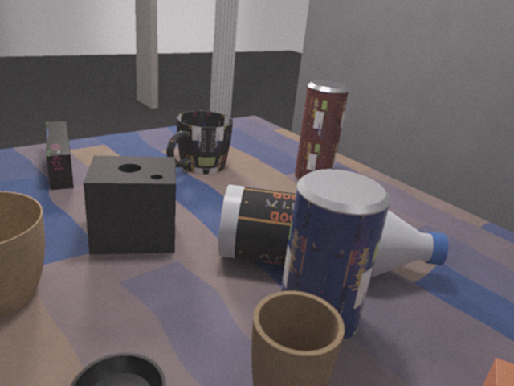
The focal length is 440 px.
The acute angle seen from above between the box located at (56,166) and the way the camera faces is 26 deg.
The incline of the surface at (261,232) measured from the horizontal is 70 deg.
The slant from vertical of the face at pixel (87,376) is 34 deg.
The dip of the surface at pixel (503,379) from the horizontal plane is 0 deg.
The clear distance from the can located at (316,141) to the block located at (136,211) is 19.8 centimeters.
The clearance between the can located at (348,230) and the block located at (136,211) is 11.9 centimeters.
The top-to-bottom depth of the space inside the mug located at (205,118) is 6.6 centimeters.
